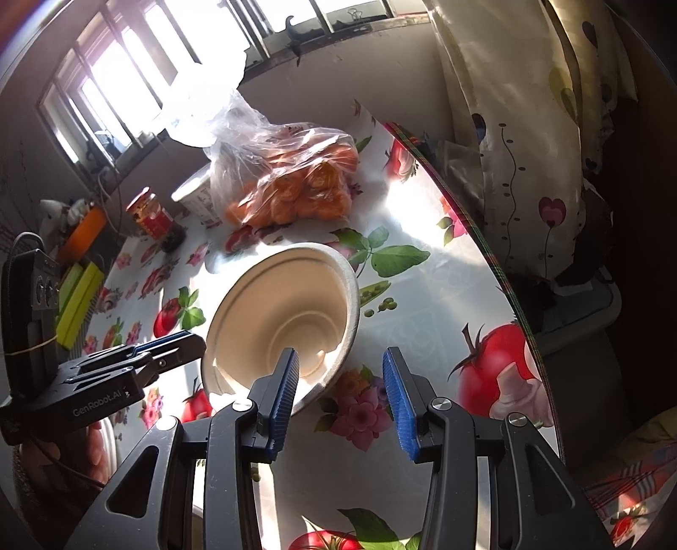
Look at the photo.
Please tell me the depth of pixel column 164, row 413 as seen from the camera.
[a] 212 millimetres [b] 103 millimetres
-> [a] 212 millimetres
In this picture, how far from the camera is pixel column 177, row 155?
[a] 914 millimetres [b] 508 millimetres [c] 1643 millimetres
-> [b] 508 millimetres
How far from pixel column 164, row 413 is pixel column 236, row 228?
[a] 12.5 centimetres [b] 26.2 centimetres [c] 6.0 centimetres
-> [b] 26.2 centimetres
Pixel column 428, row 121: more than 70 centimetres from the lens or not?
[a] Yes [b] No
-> [b] No
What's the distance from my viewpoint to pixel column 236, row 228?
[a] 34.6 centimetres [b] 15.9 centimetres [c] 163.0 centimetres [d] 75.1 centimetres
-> [a] 34.6 centimetres
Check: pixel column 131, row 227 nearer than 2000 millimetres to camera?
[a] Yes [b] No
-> [a] Yes
